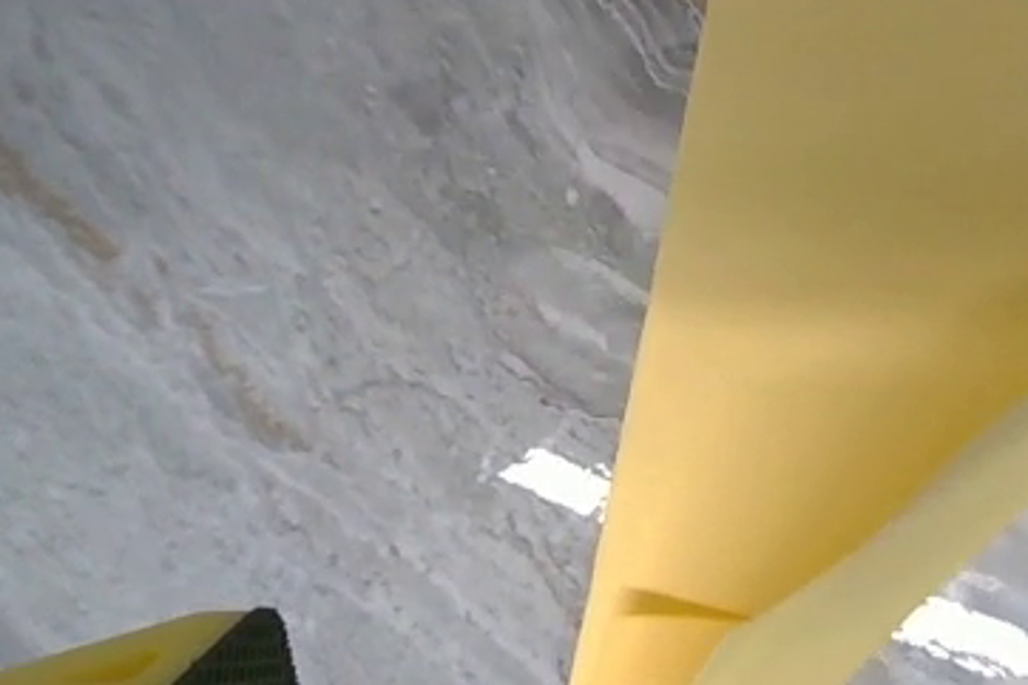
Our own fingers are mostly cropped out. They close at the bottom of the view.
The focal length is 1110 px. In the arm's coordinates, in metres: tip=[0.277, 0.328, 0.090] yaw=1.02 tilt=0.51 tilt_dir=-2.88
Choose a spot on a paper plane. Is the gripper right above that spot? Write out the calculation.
Paper plane: at (949, 294)
Spot straight below the gripper: (866, 437)
Gap right in the image ≈ 0.012 m
Gap up in the image ≈ 0.020 m
Image right, in the arm's axes = (cos(yaw), sin(yaw)) = (cos(1.02), sin(1.02)) = (0.523, 0.852)
Image up, in the arm's axes = (-sin(yaw), cos(yaw)) = (-0.852, 0.523)
Move = gap right × image right + gap up × image up = 0.012 × (0.523, 0.852) + 0.020 × (-0.852, 0.523) = (-0.011, 0.021) m
Goal = tip + move = (0.277, 0.328) + (-0.011, 0.021) = (0.266, 0.349) m
Distance to move = √((-0.011)² + 0.021²) = 0.024 m
Lined up (within 0.02 m)? 0.024 ≥ 0.02, so no
